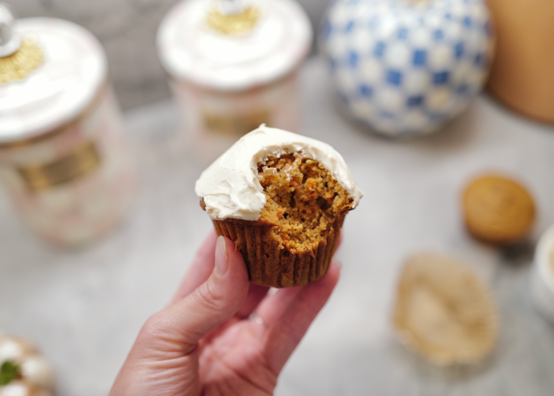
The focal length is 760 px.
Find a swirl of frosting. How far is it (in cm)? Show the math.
Pixel: (241, 172)
Edge pixels: (195, 189), (339, 154)
Span in pixels = √((339 - 195)² + (189 - 154)²) = 148 px
Physical span ≈ 6.1 cm
Distance = focal length · physical span / span in pixels = 760 · 6.1 / 148 = 31.3 cm
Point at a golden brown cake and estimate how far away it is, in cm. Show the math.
Pixel: (280, 204)
Edge pixels: (247, 134), (316, 279)
Span in pixels = √((316 - 247)² + (279 - 134)²) = 161 px
Physical span ≈ 6.6 cm
Distance = focal length · physical span / span in pixels = 760 · 6.6 / 161 = 31.2 cm
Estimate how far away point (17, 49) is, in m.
0.420
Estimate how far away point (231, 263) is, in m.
0.316
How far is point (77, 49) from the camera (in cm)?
44.7
